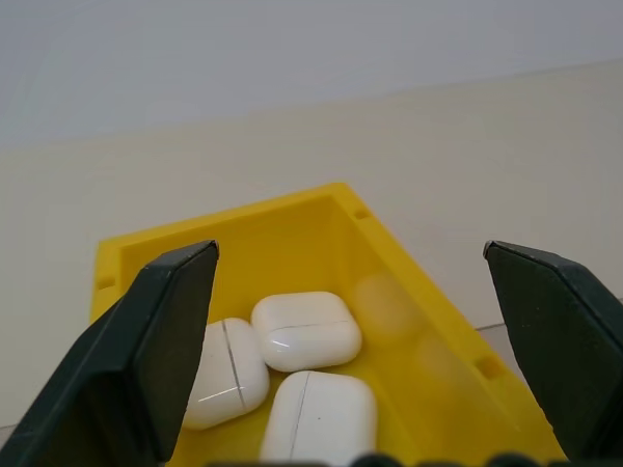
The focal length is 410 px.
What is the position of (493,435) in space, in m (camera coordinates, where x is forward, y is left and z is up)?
(0.108, -0.049, -0.054)

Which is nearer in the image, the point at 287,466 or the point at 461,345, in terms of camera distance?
the point at 287,466

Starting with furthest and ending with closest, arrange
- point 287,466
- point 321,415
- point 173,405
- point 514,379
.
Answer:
1. point 321,415
2. point 514,379
3. point 173,405
4. point 287,466

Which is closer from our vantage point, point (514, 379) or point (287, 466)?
point (287, 466)

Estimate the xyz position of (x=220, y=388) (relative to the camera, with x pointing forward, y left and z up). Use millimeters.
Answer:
(170, 38, -65)

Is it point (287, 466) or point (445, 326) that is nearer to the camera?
point (287, 466)

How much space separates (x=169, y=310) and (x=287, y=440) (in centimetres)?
11.2

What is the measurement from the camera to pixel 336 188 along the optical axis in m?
0.193

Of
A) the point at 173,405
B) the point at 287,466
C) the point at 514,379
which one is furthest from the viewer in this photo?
the point at 514,379

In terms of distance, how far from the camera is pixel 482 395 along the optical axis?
0.109 metres

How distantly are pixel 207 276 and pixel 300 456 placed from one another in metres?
0.097

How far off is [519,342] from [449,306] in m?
0.043

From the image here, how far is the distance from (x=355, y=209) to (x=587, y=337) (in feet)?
0.395

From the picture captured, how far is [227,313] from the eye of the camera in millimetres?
204

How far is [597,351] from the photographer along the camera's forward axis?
64 mm

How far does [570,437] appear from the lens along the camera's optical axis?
0.234 ft

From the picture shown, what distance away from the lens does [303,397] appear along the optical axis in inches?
6.73

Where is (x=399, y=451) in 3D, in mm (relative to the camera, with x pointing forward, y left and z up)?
(162, -35, -88)

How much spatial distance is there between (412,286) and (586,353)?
0.076 m

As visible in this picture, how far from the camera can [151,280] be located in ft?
0.241

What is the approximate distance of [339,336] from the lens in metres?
0.181

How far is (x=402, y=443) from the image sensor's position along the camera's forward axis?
16.5 cm
